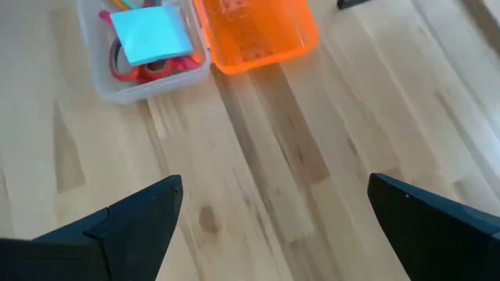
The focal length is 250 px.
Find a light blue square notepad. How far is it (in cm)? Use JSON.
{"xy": [151, 34], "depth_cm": 29.4}
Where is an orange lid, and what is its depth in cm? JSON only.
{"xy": [259, 31], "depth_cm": 33.6}
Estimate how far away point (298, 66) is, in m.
0.332
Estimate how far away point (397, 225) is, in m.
0.088
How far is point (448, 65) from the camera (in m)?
0.343
